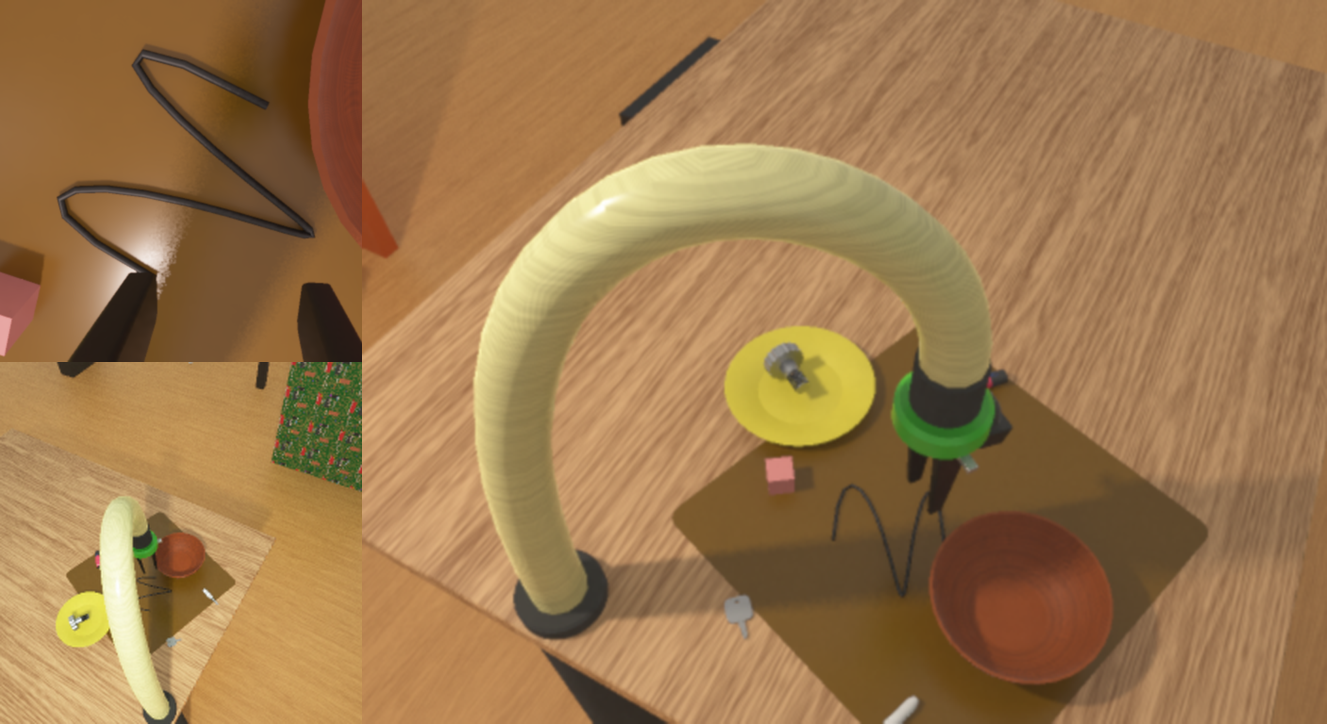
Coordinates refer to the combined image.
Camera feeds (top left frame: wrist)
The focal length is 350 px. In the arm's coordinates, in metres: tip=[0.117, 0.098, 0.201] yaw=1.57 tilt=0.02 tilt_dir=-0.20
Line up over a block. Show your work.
Block: at (7, 310)
Spot straight below the gripper: (235, 160)
Offset right in the image ≈ -0.121 m
Offset up in the image ≈ -0.085 m
Image right, in the arm's axes = (cos(yaw), sin(yaw)) = (cos(1.57), sin(1.57)) = (0.001, 1.000)
Image up, in the arm's axes = (-sin(yaw), cos(yaw)) = (-1.000, 0.001)
Move = offset right * image right + offset up * image up = -0.121 * (0.001, 1.000) + (-0.085) * (-1.000, 0.001) = (0.085, -0.121) m
New position = tip + move = (0.117, 0.098) + (0.085, -0.121) = (0.202, -0.023) m
Length of the move = sqrt(0.085^2 + (-0.121)^2) = 0.148 m
Lined up before the move (within 0.02 m)? 0.148 >= 0.02, so no
